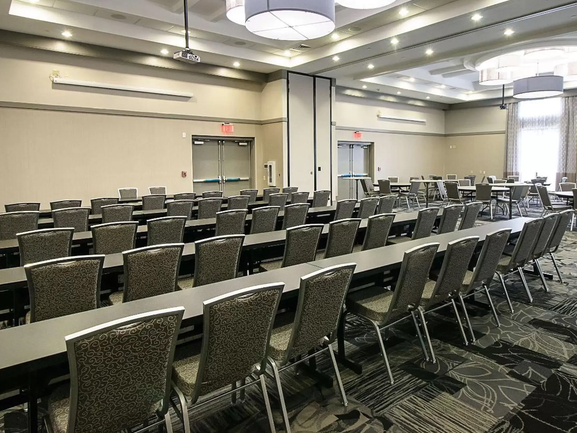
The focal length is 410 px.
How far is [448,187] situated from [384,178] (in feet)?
14.6

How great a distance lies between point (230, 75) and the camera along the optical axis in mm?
11341

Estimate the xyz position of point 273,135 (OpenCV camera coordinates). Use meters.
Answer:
(-0.44, -2.36, 11.98)

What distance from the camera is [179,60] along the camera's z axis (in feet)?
34.3

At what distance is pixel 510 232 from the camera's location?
414 cm

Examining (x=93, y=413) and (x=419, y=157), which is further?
(x=419, y=157)

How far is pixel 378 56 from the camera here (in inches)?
401

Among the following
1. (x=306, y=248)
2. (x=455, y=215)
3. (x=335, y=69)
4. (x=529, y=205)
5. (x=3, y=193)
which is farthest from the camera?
(x=529, y=205)

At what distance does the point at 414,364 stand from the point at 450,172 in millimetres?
17267

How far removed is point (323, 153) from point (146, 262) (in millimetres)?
10239

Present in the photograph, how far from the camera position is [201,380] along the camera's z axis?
2046 millimetres

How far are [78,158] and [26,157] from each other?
0.97 metres

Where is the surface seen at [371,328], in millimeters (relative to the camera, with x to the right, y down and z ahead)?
(799, 1074, 3917)

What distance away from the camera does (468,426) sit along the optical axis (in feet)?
8.14

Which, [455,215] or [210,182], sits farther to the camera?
[210,182]

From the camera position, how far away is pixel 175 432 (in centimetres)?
250

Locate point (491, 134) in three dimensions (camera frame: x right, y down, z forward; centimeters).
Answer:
(869, -348, 1712)

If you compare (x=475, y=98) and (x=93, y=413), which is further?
(x=475, y=98)

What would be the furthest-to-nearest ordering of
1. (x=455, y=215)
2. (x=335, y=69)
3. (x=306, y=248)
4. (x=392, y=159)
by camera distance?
(x=392, y=159)
(x=335, y=69)
(x=455, y=215)
(x=306, y=248)

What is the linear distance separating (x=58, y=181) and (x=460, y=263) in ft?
29.4

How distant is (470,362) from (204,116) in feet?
31.5

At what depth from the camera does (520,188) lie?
36.3 ft

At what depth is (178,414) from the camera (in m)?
2.11
